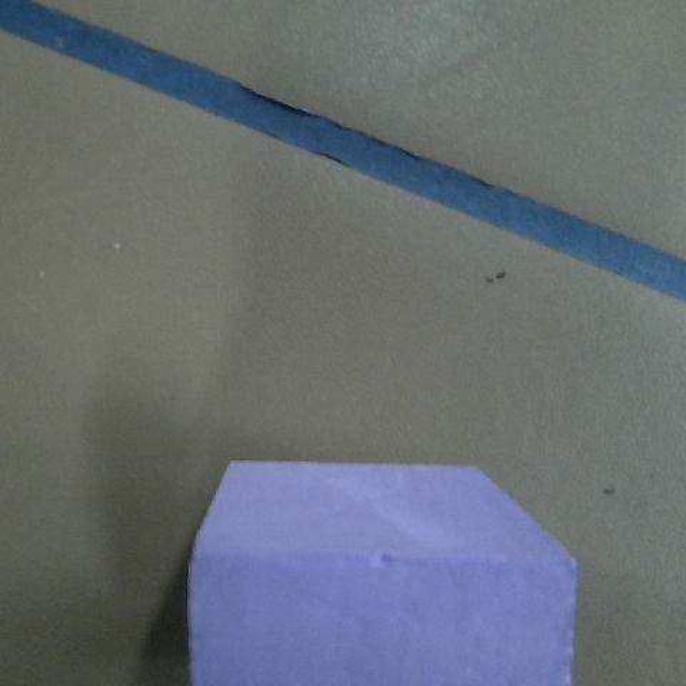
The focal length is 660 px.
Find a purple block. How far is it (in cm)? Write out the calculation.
Location: (340, 575)
Opposite edges: (190, 573), (575, 573)
Size in pixels = 575 - 190 = 385 px
True size ≈ 6.2 cm
Depth = focal length × true size / size in pixels = 660 × 6.2 / 385 = 10.6 cm
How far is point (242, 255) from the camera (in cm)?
18.3
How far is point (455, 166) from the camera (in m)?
0.185
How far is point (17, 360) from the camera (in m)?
0.181
